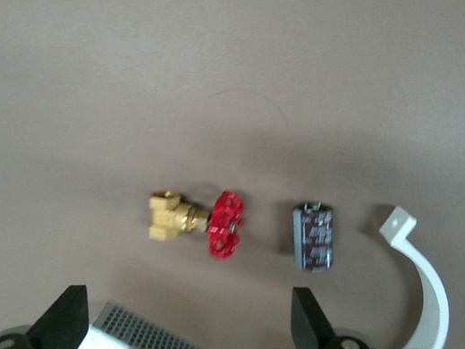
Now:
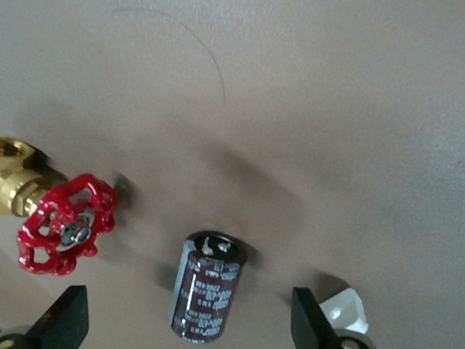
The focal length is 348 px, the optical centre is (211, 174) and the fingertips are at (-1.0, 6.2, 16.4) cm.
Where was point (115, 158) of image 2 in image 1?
[231, 179]
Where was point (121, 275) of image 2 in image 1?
[252, 256]
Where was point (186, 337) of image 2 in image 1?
[315, 268]
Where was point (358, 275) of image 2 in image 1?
[397, 197]
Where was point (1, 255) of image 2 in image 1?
[164, 275]
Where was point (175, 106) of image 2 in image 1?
[259, 137]
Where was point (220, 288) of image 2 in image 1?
[325, 228]
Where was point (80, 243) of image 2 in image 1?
[233, 234]
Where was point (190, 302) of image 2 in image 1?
[311, 244]
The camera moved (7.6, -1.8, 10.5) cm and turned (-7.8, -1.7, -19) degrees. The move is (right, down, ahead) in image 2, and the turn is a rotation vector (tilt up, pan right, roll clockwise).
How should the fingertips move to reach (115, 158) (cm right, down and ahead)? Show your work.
In image 1: (231, 179)
Lens distortion: small
Corrected for the turn = (231, 179) rotated by (7.8, 1.7, 19) degrees = (246, 140)
Parallax in x = 246 - 115 = 131 px
Pixels from centre = 246 - 211 = 35 px
Depth = (focal length · move right - pixels from centre · move ahead) / parallax = (348 · 7.6 - 35 · 10.5) / 131 = (2644.8 - 367.5) / 131 = 2277.3 / 131 = 17.4 cm
Right of the camera = (x - centre x) · depth / focal length = (115 - 211) · 17.4 / 348 = -4.8 cm
Down from the camera = (y - centre y) · depth / focal length = (158 - 174) · 17.4 / 348 = -0.8 cm
From the fingertips = (right, down, depth) - fingertips = (-4.8, -0.8, 17.4) - (-1.0, 6.2, 16.4) = (-3.8, -7.0, 1.0) cm
Between the fingers? no
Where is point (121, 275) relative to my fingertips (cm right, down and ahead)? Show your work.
In image 1: (252, 256)
Lens distortion: small
Corrected for the turn = (252, 256) rotated by (7.8, 1.7, 19) degrees = (241, 219)
Parallax in x = 241 - 121 = 120 px
Pixels from centre = 241 - 211 = 30 px
Depth = (focal length · move right - pixels from centre · move ahead) / parallax = (348 · 7.6 - 30 · 10.5) / 120 = (2644.8 - 315) / 120 = 2329.8 / 120 = 19.4 cm
Right of the camera = (x - centre x) · depth / focal length = (121 - 211) · 19.4 / 348 = -5.0 cm
Down from the camera = (y - centre y) · depth / focal length = (275 - 174) · 19.4 / 348 = 5.6 cm
From the fingertips = (right, down, depth) - fingertips = (-5.0, 5.6, 19.4) - (-1.0, 6.2, 16.4) = (-4.0, -0.6, 3.0) cm
Between the fingers? no
